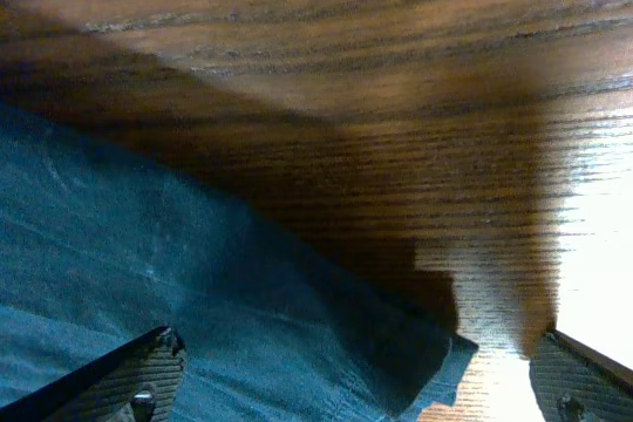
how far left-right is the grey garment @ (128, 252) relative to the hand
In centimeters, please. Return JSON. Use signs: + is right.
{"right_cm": -6.1}

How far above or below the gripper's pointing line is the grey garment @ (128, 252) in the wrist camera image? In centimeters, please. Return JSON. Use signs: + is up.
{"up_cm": 1.9}

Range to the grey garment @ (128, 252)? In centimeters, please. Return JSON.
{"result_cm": 10.1}

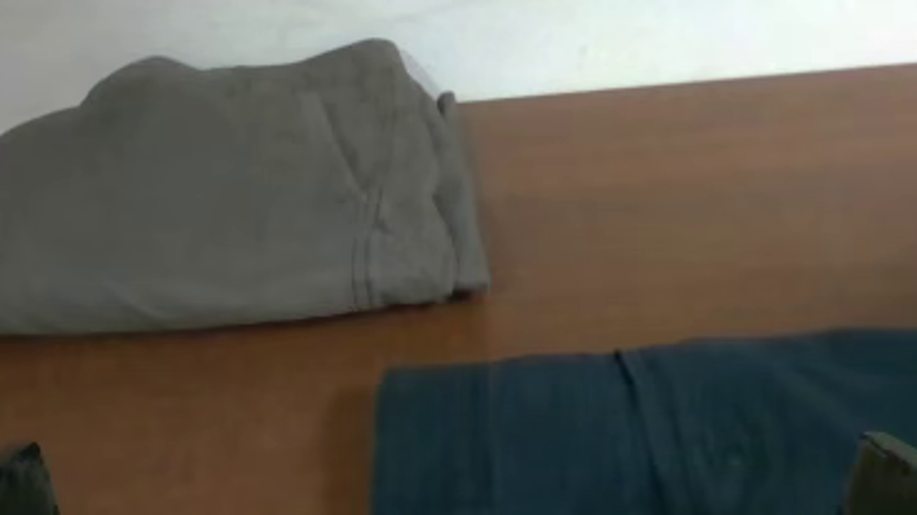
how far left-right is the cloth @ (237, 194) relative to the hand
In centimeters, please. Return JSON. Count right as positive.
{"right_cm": -12.2}

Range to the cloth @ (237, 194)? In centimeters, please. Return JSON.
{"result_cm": 46.1}

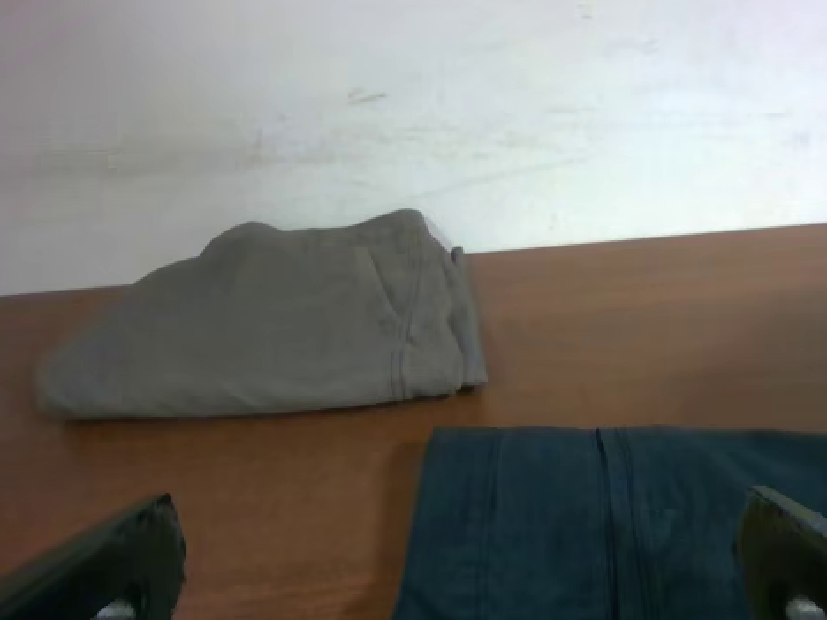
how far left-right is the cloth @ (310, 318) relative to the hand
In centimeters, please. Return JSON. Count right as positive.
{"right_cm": -12.3}

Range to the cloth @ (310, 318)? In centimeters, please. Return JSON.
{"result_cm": 46.1}

